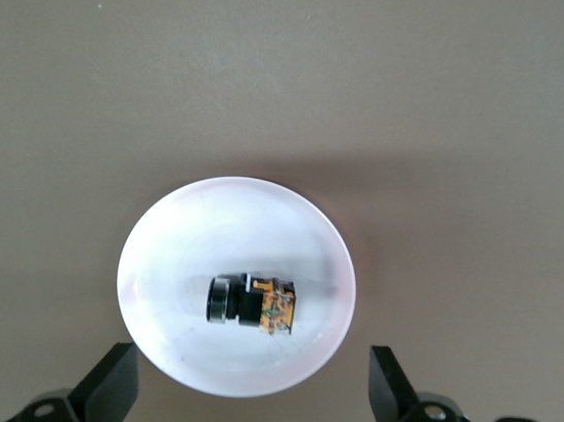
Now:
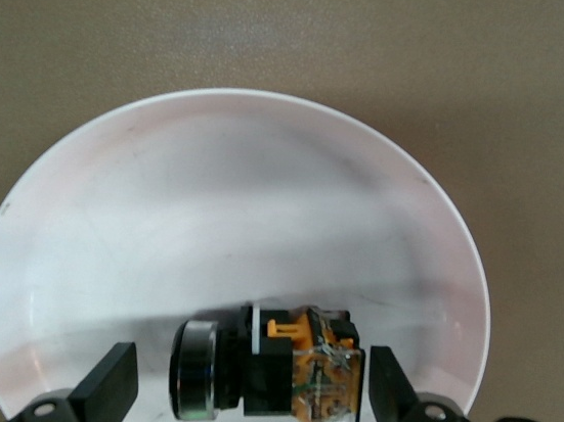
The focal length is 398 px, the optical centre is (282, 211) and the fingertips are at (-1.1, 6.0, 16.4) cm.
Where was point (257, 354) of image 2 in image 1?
[248, 292]
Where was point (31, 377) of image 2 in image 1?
[133, 299]
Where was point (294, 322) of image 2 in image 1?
[266, 283]
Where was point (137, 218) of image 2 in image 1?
[197, 226]
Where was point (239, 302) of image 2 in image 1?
[240, 272]
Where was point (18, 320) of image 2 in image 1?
[133, 271]
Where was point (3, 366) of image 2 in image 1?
[123, 293]
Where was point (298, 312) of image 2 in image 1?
[268, 280]
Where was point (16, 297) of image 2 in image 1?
[135, 260]
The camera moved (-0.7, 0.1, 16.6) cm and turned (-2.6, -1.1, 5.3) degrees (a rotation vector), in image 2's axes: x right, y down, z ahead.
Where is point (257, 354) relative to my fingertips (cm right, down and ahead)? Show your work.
Match in image 1: (248, 292)
Lens distortion: small
With the camera's turn undone = (248, 292) rotated by (2.6, 1.1, -5.3) degrees = (263, 276)
Parallax in y = 276 - 354 = -78 px
Pixels from centre = 276 - 211 = 65 px
Depth = (focal length * move down - pixels from centre * move ahead) / parallax = (398 * 0.1 - 65 * 16.6) / (-78) = (39.8 - 1079) / (-78) = -1039.2 / (-78) = 13.3 cm
Right of the camera = (x - centre x) * depth / focal length = (257 - 282) * 13.3 / 398 = -0.8 cm
Down from the camera = (y - centre y) * depth / focal length = (354 - 211) * 13.3 / 398 = 4.8 cm
From the fingertips = (right, down, depth) - fingertips = (-0.8, 4.8, 13.3) - (-1.1, 6.0, 16.4) = (0.3, -1.2, -3.1) cm
Is that point where the fingertips would close? maybe
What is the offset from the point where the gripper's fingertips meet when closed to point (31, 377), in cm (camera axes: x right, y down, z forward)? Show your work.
Match in image 1: (133, 299)
Lens distortion: small
With the camera's turn undone = (133, 299) rotated by (2.6, 1.1, -5.3) degrees = (151, 292)
Parallax in x = 151 - 31 = 120 px
Pixels from centre = 151 - 282 = -131 px
Depth = (focal length * move right - pixels from centre * move ahead) / parallax = (398 * (-0.7) - (-131) * 16.6) / 120 = (-278.6 - (-2174.6)) / 120 = 1896 / 120 = 15.8 cm
Right of the camera ≈ -10.1 cm
Down from the camera ≈ 6.7 cm
From the fingertips = (right, down, depth) - fingertips = (-10.1, 6.7, 15.8) - (-1.1, 6.0, 16.4) = (-9.0, 0.7, -0.6) cm
Is that point where the fingertips would close? no
